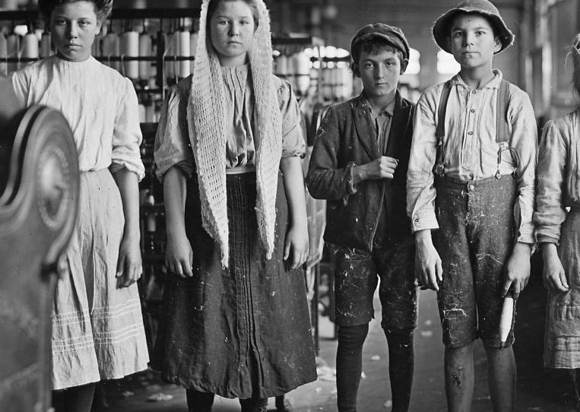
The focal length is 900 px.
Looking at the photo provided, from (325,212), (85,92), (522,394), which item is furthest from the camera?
(325,212)

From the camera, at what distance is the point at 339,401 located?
300cm

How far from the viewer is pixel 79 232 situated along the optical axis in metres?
2.68

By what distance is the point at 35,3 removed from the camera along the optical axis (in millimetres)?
11260

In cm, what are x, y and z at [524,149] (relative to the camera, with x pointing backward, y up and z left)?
(-273, 17, -72)

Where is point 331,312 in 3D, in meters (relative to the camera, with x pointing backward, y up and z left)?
(-4.53, -0.53, -0.21)

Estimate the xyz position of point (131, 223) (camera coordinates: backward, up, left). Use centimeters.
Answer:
(-277, -5, 48)

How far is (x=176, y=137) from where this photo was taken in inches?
111

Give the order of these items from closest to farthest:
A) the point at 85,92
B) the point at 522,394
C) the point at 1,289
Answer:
the point at 1,289
the point at 85,92
the point at 522,394

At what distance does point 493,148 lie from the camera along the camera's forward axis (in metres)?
2.74

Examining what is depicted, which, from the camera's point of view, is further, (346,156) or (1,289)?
(346,156)

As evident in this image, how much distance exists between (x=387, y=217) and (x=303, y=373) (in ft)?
1.86

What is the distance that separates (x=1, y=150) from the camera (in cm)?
159

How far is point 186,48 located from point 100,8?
1.74 metres

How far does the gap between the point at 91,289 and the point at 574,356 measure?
1.44m

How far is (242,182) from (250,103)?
0.25 metres

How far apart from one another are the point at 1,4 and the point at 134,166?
237 inches

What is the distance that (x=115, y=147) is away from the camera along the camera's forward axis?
2.76 metres

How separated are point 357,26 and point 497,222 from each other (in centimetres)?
1521

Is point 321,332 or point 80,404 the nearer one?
point 80,404

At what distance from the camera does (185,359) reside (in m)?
2.82

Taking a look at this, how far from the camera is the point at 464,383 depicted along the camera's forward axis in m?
2.84

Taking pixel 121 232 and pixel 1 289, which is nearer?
pixel 1 289
